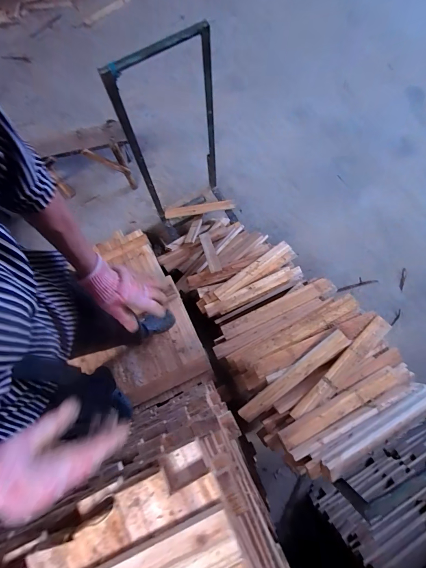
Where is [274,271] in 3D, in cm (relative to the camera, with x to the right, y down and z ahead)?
(32.5, -6.6, 155.5)

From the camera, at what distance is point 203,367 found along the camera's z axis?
1200 millimetres

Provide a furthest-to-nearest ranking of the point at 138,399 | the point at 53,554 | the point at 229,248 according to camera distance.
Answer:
the point at 229,248 → the point at 138,399 → the point at 53,554

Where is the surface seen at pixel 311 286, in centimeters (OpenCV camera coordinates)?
(42.7, 1.0, 127.4)

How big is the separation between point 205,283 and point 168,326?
41.0cm

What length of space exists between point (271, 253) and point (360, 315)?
22.77 inches

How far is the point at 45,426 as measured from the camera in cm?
32.5

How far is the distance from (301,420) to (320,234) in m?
1.532

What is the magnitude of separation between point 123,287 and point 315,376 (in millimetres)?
877

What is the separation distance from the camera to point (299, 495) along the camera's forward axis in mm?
1769

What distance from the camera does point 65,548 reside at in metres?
0.367

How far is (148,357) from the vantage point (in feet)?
4.048

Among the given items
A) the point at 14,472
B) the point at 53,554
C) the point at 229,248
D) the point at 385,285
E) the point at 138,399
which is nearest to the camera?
the point at 14,472

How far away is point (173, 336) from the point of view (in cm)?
126.3

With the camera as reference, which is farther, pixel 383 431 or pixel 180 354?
pixel 180 354

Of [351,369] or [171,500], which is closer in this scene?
[171,500]

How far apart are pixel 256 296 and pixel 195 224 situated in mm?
828

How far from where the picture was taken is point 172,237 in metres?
2.119

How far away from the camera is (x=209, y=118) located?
153.4cm

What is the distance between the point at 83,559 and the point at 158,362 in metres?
0.868

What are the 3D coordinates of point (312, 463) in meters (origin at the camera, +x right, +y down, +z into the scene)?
(0.316, 0.569, 0.928)

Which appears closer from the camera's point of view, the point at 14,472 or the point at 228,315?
the point at 14,472

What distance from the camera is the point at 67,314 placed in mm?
501
